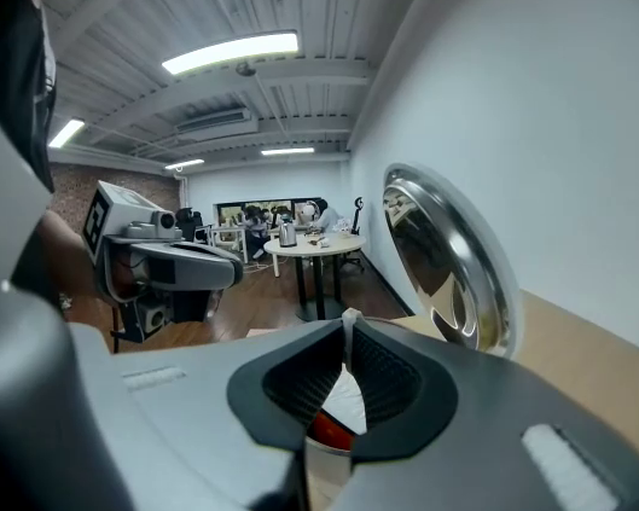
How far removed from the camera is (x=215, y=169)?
4141mm

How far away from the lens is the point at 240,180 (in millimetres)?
4197

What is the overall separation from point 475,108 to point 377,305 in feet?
6.085

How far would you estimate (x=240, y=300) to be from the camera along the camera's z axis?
7.284 ft

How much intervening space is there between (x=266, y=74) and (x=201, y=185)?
3.808 m

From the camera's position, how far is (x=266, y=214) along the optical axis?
3.830 meters

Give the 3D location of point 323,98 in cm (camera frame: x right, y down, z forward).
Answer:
(-2.3, -245.1, 226.7)

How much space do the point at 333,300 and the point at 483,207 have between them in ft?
5.573

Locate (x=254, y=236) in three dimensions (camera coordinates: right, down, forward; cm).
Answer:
(-127.7, -35.9, 350.9)

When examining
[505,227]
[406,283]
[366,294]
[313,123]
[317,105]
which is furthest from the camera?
[313,123]

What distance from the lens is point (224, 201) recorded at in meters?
4.375

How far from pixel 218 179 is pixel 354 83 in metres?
4.021

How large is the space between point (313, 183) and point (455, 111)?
3.731 metres

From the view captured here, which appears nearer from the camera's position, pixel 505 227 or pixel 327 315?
pixel 505 227

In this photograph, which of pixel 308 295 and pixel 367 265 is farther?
pixel 367 265

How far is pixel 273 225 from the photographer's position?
3.717 m

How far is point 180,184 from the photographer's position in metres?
4.310

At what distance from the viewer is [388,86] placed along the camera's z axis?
1.276 metres

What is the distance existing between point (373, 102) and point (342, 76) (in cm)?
55.0

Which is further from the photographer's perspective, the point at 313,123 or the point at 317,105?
the point at 313,123

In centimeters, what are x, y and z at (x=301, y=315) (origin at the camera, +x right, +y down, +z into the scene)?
(-18.8, 60.8, 183.0)

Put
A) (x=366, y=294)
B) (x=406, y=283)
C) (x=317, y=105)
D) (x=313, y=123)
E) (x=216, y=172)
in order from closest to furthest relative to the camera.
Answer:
(x=406, y=283) < (x=366, y=294) < (x=317, y=105) < (x=313, y=123) < (x=216, y=172)

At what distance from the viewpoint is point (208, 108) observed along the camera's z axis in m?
2.242
